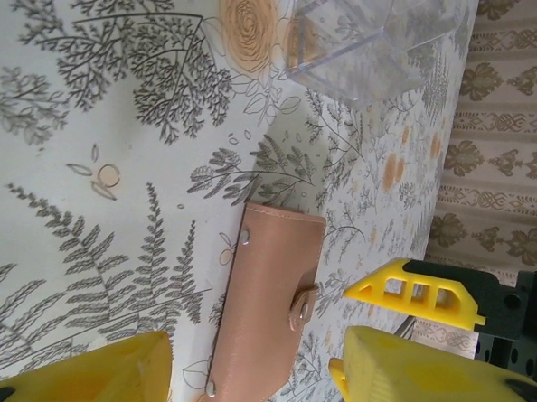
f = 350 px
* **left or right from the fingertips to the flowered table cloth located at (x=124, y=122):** left
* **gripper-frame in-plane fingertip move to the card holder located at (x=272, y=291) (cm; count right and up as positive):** (1, -3)
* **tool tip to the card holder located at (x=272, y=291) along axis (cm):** 7
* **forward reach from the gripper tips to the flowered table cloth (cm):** 4
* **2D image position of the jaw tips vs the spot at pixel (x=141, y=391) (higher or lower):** higher
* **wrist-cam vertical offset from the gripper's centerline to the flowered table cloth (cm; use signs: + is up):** 5
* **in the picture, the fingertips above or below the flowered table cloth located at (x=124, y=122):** below
